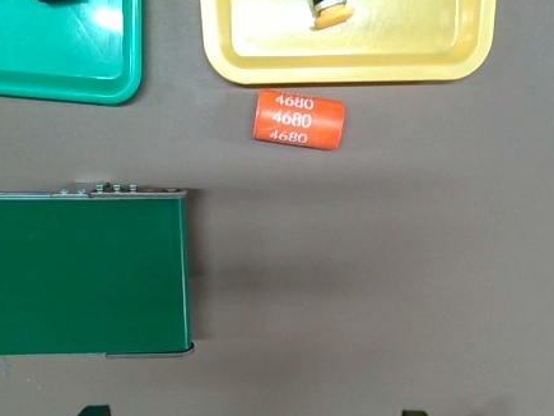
(1) is the orange cylinder at (292,119) thinner than 9 centimeters across
Solution: yes
(2) Measure how far the orange cylinder at (292,119) and the yellow tray at (422,26) are from each other.
Solution: 16 centimeters
(3) Along its longest axis, how long is the orange cylinder at (292,119)?
Solution: 8 centimeters
(4) From this vantage point, how far off is the yellow tray?
Solution: 47 centimeters
